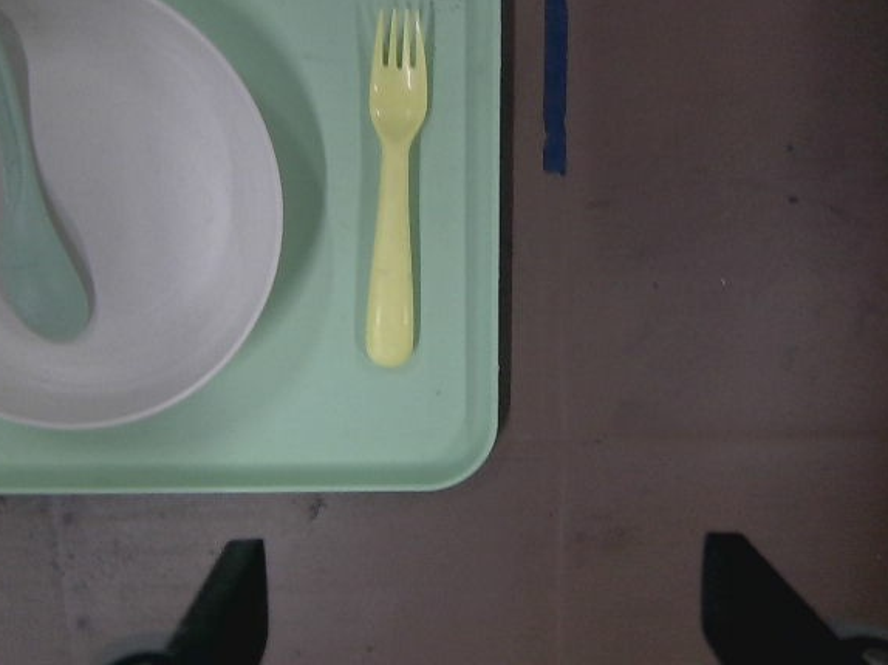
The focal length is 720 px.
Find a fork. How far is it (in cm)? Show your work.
Location: (398, 81)
Edge pixels: (396, 365), (399, 11)
Apparent size = sqrt((399 - 396)^2 + (365 - 11)^2) = 354 px
Actual size: about 16.0 cm
Distance = focal length * actual size / apparent size = 720 * 16.0 / 354 = 32.5 cm
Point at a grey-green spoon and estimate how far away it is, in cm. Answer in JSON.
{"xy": [40, 279], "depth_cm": 32.7}
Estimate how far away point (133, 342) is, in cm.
33.9
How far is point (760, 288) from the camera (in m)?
0.334
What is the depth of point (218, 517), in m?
0.357
